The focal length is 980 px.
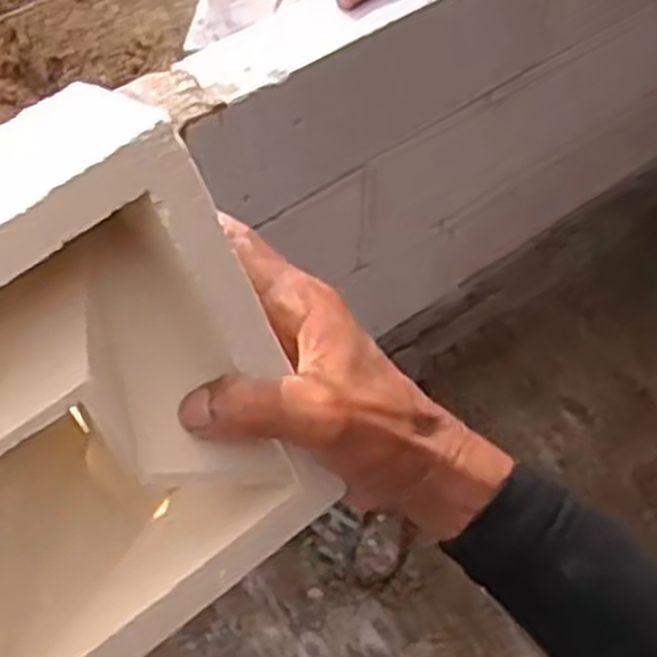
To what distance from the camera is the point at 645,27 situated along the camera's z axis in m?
1.39

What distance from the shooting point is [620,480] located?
1593mm

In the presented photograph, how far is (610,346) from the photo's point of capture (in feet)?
5.49

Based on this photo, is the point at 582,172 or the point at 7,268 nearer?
the point at 7,268

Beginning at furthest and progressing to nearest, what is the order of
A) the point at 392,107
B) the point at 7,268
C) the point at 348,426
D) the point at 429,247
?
the point at 429,247
the point at 392,107
the point at 348,426
the point at 7,268

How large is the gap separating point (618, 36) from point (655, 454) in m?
0.65

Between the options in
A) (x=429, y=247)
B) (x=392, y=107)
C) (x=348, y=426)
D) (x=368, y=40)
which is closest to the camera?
(x=348, y=426)

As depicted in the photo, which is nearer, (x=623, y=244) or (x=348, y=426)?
(x=348, y=426)

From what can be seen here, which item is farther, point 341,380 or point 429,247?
point 429,247

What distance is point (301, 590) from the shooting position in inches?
57.33

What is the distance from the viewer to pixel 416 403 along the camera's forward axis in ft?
1.41

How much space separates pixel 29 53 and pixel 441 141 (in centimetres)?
125.0

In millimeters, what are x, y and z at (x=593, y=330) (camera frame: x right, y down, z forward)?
(420, 0, 1663)

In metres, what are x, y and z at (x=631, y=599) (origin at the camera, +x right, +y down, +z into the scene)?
(0.119, 0.108, 0.422)

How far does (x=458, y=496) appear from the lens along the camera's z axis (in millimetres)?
433

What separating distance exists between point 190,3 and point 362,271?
1.05m

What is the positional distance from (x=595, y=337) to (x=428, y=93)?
61.1 cm

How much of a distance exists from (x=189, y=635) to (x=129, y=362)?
1078 mm

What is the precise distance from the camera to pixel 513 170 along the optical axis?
1.43 meters

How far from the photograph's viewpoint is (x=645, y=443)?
5.335 feet

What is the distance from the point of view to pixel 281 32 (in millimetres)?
1018

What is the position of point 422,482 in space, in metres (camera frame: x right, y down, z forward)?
(0.039, 0.065, 0.432)

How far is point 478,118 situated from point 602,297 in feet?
1.64
